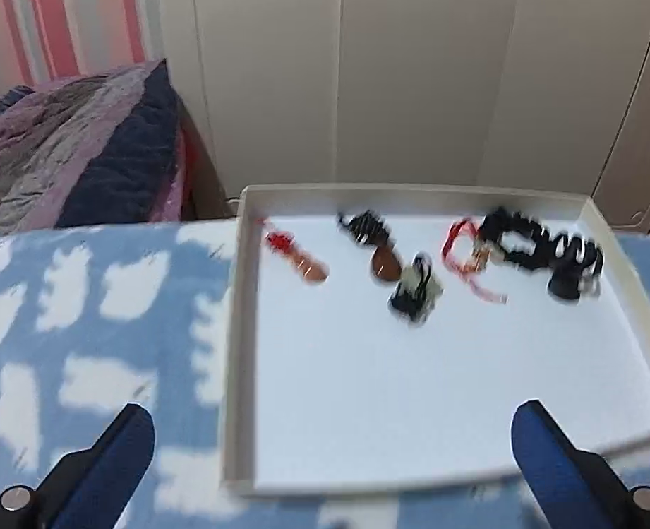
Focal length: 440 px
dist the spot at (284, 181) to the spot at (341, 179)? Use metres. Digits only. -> 0.153
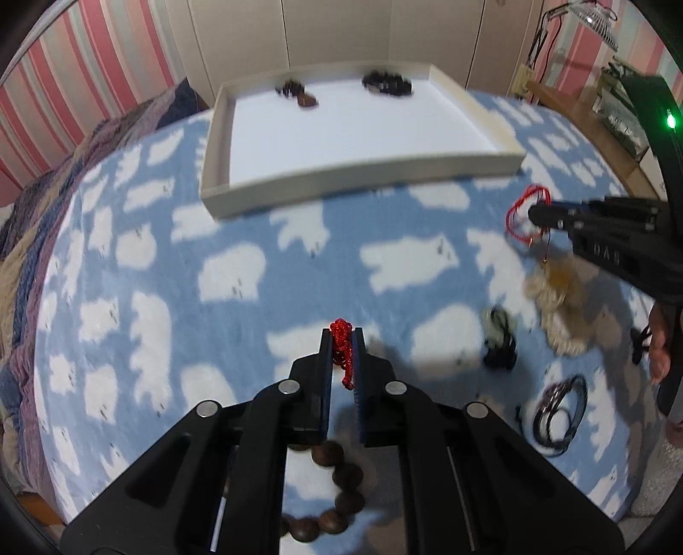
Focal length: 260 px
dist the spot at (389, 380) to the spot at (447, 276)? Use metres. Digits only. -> 0.132
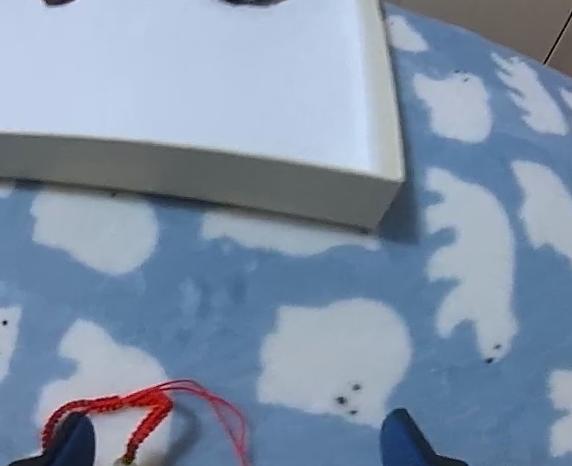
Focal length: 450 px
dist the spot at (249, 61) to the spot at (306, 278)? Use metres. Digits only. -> 0.136
